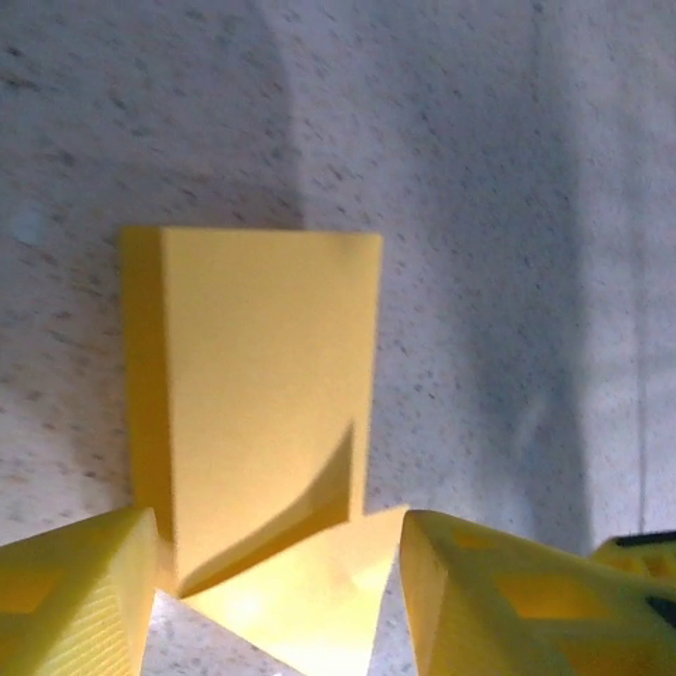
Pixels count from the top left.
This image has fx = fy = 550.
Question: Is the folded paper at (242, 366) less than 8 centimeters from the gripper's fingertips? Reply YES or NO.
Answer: YES.

